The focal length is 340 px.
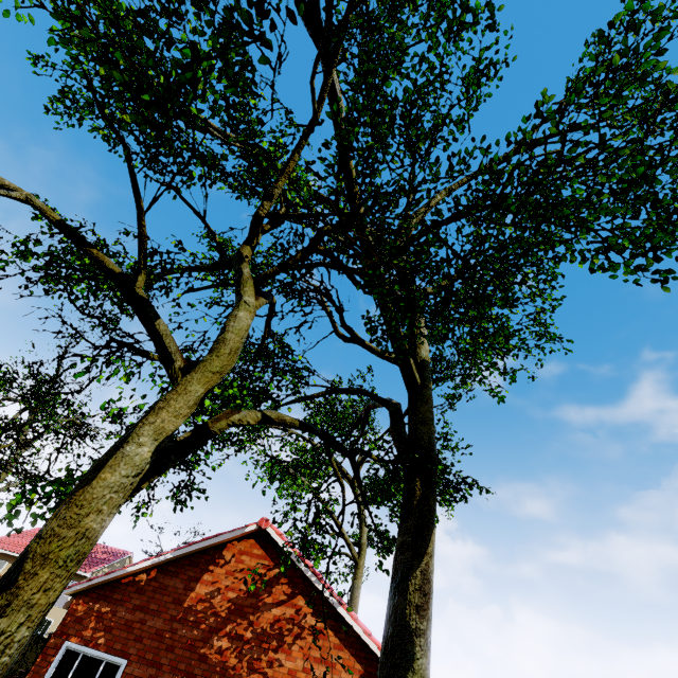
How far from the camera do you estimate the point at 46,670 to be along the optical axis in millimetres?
9250

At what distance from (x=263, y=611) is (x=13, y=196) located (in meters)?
11.7

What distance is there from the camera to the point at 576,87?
269 inches

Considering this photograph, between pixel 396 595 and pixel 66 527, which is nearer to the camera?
pixel 66 527

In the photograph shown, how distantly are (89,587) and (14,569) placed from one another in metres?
11.7

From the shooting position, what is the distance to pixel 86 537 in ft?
8.29

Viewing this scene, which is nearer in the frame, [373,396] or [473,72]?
[373,396]

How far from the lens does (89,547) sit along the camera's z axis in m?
2.55

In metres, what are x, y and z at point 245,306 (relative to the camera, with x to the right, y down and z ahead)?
(-1.33, -0.46, 4.80)

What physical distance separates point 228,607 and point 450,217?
12.9 meters

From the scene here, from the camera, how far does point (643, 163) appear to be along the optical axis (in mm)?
7621

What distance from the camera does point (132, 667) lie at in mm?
9258

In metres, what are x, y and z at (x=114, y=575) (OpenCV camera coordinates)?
(-6.97, 7.37, 10.55)

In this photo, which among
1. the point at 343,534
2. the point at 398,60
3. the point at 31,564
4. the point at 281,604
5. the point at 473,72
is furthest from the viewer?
the point at 343,534

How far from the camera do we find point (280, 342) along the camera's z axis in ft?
37.5

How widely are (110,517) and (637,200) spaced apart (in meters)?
11.1

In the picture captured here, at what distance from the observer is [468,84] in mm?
12883

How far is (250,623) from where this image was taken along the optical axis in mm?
9898

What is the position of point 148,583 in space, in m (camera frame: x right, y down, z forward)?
(-5.97, 7.66, 10.64)

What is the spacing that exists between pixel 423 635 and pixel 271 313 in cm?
686

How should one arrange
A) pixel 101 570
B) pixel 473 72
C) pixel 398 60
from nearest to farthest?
pixel 398 60 → pixel 473 72 → pixel 101 570

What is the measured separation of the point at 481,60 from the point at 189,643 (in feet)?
68.6
